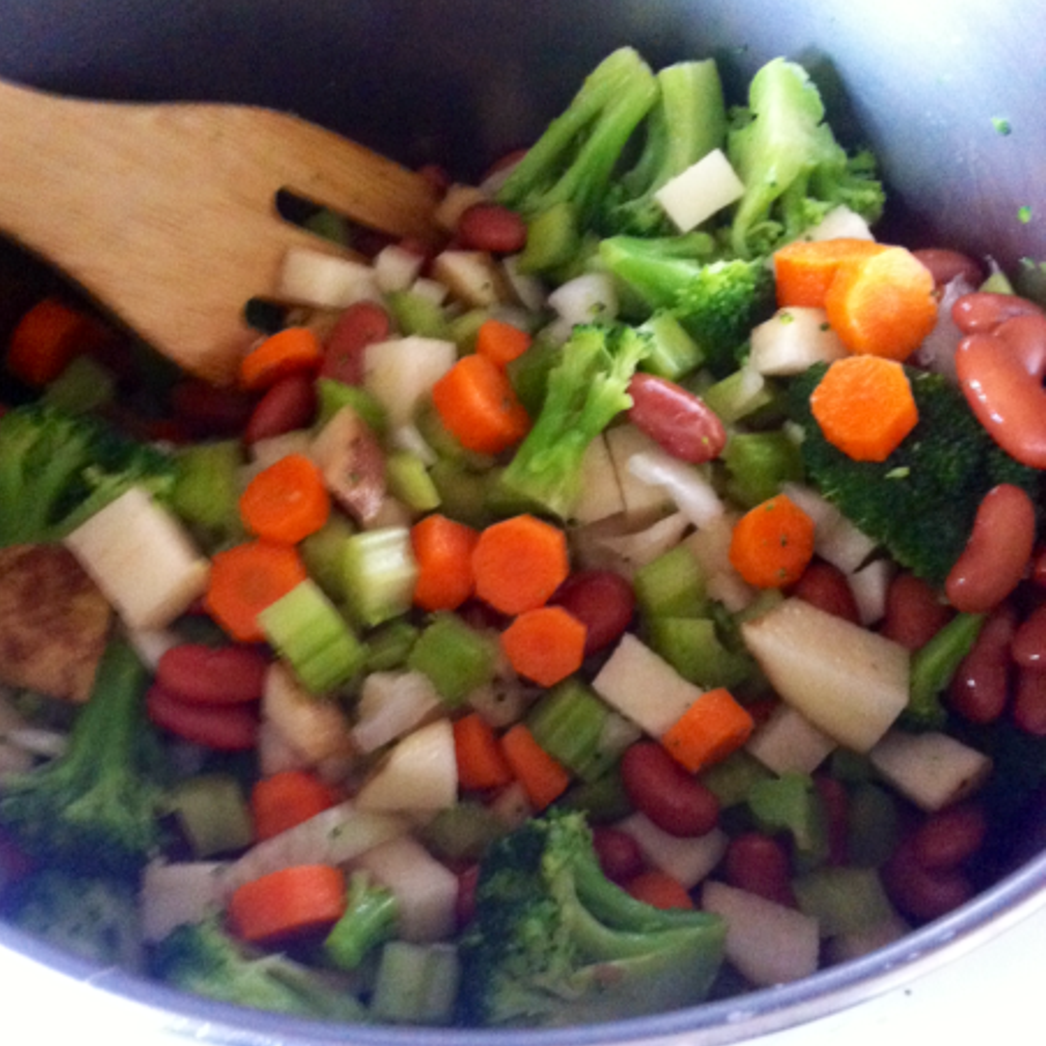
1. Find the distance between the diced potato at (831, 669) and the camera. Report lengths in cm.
About 27.2 centimetres from the camera.
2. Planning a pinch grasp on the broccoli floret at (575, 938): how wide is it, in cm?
Close to 3.5 centimetres.
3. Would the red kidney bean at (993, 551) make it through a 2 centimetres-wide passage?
Yes.
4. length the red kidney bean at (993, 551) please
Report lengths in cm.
Around 2.0 centimetres long.
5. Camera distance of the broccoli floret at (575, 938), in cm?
Roughly 24.8 centimetres.
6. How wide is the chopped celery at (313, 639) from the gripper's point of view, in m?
I'd estimate 0.011 metres.
